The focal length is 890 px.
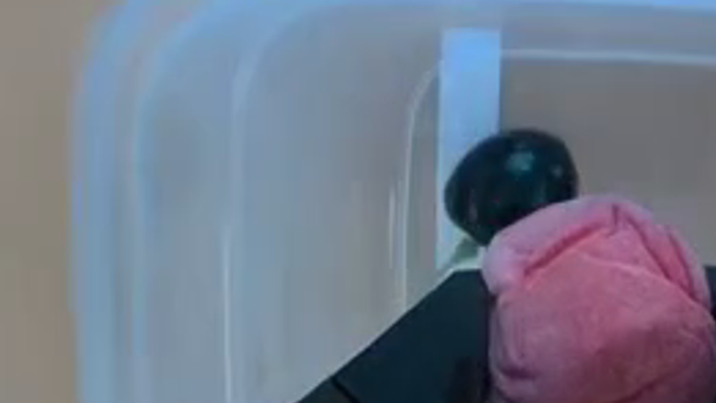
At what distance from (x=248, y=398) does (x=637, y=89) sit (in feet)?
0.349

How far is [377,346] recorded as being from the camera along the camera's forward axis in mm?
85

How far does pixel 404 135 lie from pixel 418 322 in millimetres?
91

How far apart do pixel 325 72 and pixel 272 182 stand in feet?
0.083

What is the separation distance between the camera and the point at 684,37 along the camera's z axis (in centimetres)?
16.0

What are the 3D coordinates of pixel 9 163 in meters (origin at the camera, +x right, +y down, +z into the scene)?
(-0.071, -0.008, 0.196)

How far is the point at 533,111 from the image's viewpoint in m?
0.170

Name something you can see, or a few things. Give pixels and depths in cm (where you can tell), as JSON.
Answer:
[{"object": "dark berry", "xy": [511, 176], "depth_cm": 16.3}, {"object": "clear tupperware", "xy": [149, 149]}]

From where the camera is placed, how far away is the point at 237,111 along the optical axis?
18.3 cm

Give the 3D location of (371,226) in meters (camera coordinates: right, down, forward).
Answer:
(0.003, 0.005, 0.184)

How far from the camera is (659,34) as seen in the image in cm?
16.1

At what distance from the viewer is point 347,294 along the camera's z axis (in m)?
0.189

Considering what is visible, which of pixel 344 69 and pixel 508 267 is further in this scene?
pixel 344 69

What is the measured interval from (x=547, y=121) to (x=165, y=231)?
0.083 m

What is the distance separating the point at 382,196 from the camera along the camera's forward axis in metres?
0.181

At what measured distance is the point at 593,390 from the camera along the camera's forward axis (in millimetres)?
86

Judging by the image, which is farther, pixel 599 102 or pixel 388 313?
pixel 388 313
